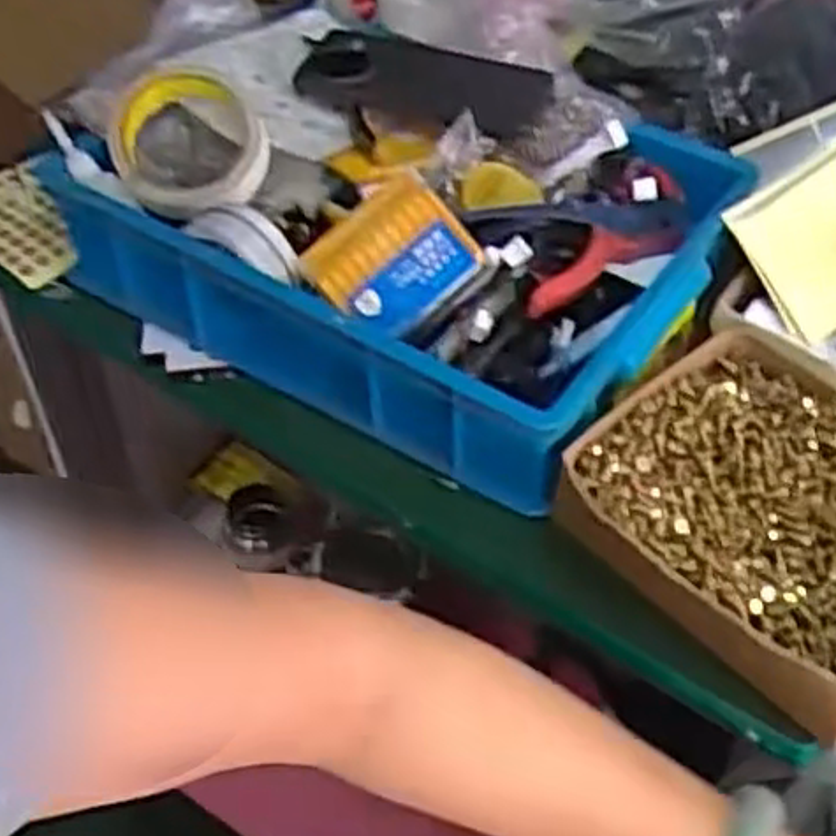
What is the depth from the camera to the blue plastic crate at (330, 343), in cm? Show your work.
Edge pixels: (35, 163), (579, 434)
True size across the view ≈ 38.8 cm
Apparent size = √((579 - 35)² + (434 - 163)²) = 608 px
Focal length ≈ 1160 px
Distance = focal length × true size / apparent size = 1160 × 38.8 / 608 = 74.0 cm
